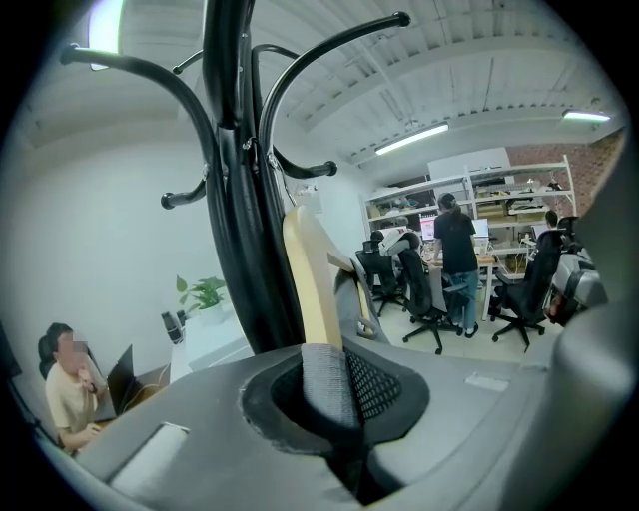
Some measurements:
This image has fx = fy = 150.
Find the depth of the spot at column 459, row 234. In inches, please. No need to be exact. 44in
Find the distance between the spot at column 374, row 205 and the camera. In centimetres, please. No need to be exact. 285cm
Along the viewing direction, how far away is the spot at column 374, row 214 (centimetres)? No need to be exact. 283cm
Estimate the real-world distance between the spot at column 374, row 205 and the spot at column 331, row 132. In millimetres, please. 1569mm
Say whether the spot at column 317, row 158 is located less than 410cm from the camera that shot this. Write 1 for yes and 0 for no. 1
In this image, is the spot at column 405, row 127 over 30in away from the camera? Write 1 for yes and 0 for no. 1
